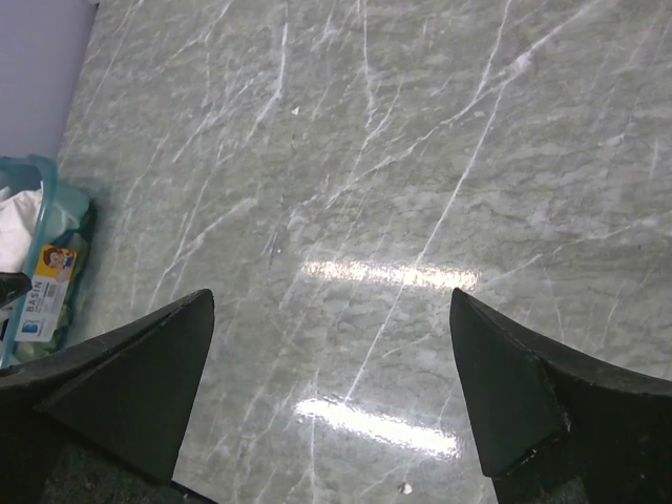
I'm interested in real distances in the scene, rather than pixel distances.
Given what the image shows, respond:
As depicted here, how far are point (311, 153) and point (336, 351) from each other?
0.205 metres

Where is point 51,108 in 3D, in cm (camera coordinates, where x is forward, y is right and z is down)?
(74.1, -53.1, -25.7)

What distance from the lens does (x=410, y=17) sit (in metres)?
0.413

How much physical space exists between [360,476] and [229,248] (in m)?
0.268

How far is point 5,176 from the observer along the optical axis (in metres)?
0.607

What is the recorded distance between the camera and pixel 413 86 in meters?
0.394

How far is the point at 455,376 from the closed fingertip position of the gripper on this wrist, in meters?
0.211

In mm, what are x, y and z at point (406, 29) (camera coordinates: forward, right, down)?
(412, 63, -221)

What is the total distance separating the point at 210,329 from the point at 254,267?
29.8 centimetres

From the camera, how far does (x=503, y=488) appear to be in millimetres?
99

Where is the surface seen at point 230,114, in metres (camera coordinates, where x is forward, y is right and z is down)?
(0.509, -0.141, -0.167)

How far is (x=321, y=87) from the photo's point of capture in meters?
0.448

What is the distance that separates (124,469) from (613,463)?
9.5 cm

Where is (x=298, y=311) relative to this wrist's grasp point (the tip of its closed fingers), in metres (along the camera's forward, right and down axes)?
(0.254, -0.039, 0.041)

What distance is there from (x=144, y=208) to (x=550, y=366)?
22.54 inches

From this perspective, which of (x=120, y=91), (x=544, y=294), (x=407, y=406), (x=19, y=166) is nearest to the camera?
(x=544, y=294)

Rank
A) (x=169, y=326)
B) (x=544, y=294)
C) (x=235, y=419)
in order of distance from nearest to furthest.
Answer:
(x=169, y=326)
(x=544, y=294)
(x=235, y=419)

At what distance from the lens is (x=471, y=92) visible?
36.5 cm

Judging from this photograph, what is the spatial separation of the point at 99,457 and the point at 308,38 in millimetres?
486

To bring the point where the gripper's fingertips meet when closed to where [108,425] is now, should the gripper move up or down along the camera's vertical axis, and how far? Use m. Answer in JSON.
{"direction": "down", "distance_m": 0.018}

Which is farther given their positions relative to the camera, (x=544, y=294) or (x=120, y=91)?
(x=120, y=91)

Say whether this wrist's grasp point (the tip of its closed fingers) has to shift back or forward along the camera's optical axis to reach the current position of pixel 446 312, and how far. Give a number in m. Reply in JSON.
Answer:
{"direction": "forward", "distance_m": 0.186}

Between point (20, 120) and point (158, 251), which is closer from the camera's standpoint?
point (158, 251)

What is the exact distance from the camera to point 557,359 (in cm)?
8.5

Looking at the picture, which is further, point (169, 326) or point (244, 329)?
point (244, 329)

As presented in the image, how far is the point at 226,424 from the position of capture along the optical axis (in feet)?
1.368

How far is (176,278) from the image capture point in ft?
1.627
